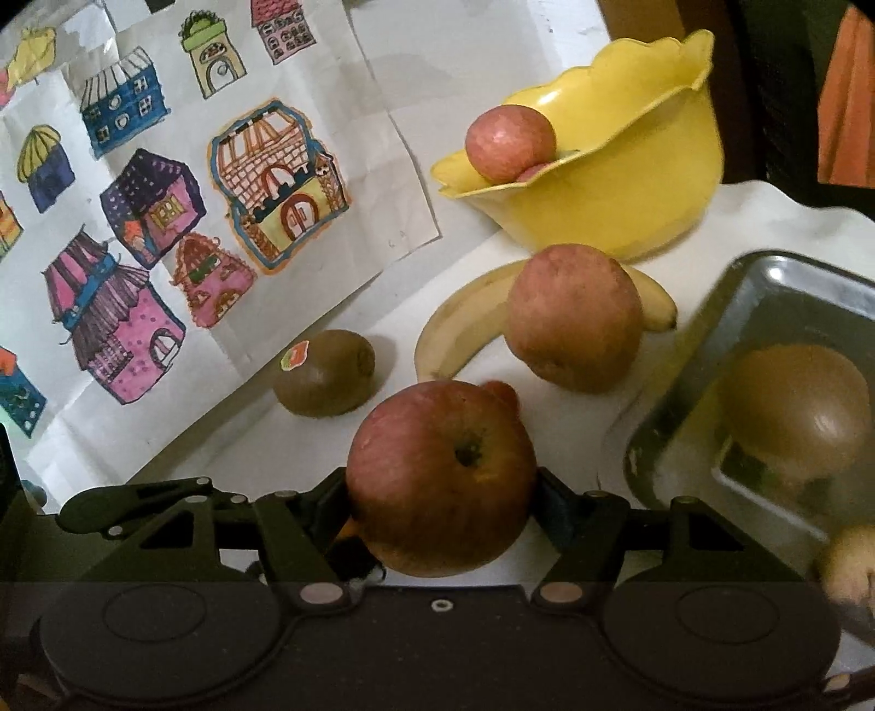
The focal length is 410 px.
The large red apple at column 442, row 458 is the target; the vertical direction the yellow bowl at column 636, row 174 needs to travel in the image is down.
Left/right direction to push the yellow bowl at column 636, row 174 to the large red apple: left.
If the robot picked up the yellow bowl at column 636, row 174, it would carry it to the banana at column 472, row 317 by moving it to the left in the frame.
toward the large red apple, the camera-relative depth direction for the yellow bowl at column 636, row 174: closer
